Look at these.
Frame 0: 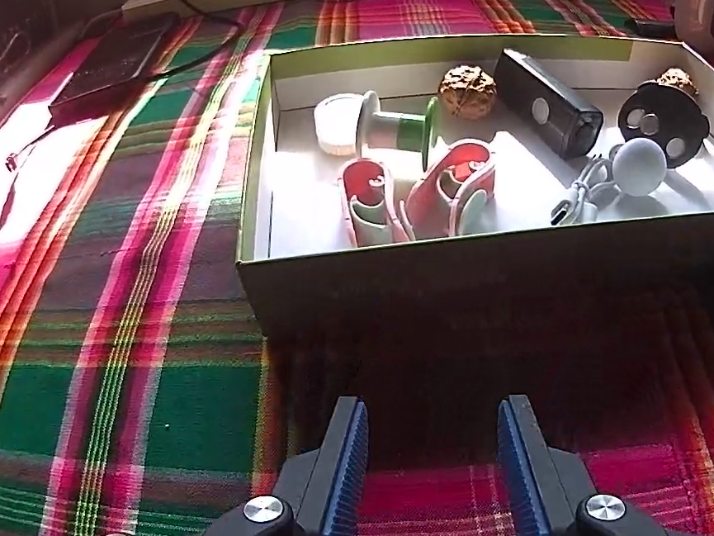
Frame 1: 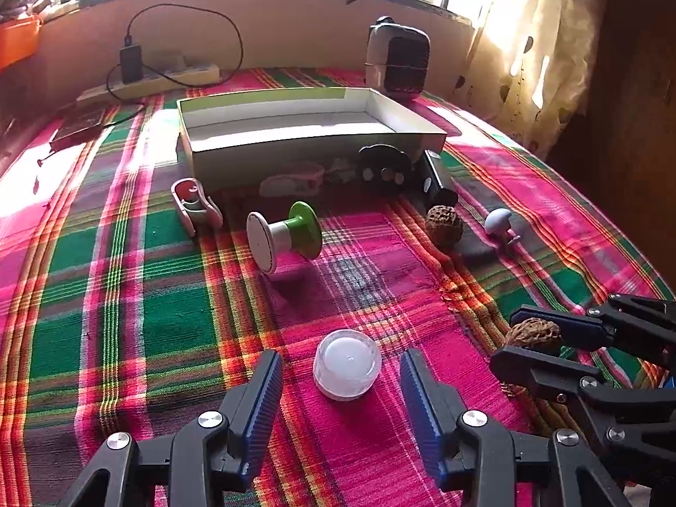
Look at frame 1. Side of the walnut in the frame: right.
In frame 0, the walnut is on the right.
